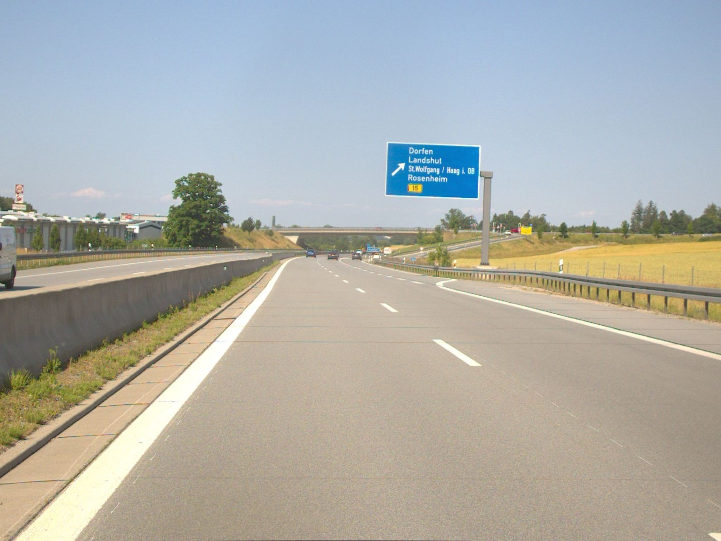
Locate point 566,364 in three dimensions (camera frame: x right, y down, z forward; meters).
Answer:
(2.74, 1.25, 20.65)

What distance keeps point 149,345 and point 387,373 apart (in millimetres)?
5427

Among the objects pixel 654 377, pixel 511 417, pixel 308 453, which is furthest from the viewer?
pixel 654 377

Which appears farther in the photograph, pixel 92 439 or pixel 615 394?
pixel 615 394

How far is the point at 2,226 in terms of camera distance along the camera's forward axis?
1868 inches

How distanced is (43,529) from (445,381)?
9.83m

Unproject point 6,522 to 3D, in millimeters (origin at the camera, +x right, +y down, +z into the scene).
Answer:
(-1985, 1403, 8634)

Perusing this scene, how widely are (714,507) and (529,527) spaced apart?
136 cm

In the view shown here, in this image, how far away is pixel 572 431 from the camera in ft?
43.0

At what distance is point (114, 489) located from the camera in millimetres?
9722

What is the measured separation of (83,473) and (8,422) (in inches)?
93.2

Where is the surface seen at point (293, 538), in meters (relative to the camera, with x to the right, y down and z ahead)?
(-0.35, 1.40, 8.10)

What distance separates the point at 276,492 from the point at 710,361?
13.0 m

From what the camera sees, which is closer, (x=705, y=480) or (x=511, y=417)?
(x=705, y=480)

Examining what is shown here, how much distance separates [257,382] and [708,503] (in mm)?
8643

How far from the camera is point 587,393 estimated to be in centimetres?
1647

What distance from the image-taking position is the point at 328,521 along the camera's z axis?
868 centimetres

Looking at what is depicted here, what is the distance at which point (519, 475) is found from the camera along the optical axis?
10525 mm

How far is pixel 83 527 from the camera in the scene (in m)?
8.38

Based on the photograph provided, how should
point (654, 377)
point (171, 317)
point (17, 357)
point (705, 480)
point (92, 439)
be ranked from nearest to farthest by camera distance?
point (705, 480)
point (92, 439)
point (17, 357)
point (654, 377)
point (171, 317)

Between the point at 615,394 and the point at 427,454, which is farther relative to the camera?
the point at 615,394

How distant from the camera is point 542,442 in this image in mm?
12308

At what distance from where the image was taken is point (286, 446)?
12.0 meters
